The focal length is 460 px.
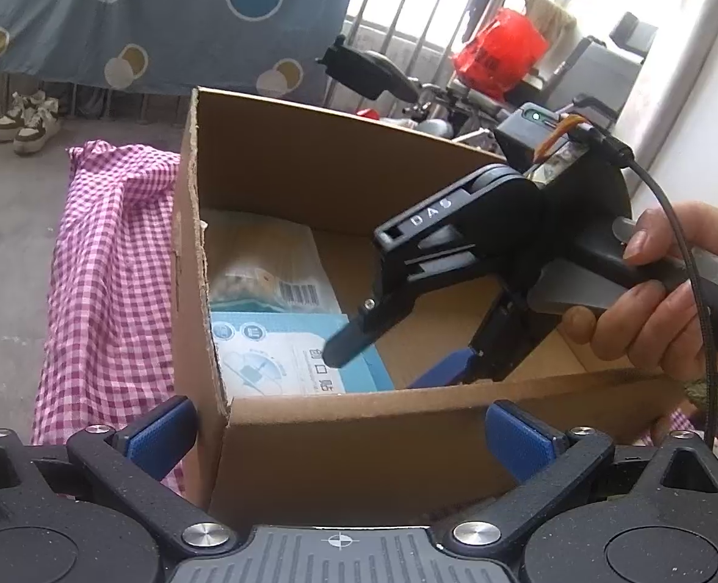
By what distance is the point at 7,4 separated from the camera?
0.947m

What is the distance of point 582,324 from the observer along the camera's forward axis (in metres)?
0.195

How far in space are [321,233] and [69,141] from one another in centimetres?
133.5

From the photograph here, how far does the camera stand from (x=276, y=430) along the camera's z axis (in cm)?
11.9

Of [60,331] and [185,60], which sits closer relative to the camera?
[60,331]

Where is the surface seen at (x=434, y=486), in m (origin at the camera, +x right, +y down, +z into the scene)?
(0.032, 0.082, 0.180)

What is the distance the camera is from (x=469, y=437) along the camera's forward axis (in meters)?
0.160

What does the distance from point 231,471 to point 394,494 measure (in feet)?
0.247

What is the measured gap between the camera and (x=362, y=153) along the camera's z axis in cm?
37.1

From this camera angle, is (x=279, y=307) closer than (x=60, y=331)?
No

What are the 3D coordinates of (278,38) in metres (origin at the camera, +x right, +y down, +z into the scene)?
(-0.279, -0.902, 1.438)

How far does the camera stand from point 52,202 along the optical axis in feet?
3.291

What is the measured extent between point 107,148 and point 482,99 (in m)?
1.164

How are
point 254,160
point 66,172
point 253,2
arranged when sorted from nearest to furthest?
1. point 254,160
2. point 66,172
3. point 253,2

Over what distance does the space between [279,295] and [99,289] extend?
114 millimetres

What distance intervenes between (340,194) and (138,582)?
36.6 centimetres

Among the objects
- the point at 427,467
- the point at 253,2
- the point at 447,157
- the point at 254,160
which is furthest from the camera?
the point at 253,2

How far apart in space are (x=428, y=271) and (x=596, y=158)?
99 mm

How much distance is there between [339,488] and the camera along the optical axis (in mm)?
155

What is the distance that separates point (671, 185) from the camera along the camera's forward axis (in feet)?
2.953

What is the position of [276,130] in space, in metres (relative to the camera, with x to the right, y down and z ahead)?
(-0.063, -0.124, 0.334)

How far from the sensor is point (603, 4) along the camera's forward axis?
1.470m

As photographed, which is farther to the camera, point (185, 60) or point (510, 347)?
point (185, 60)
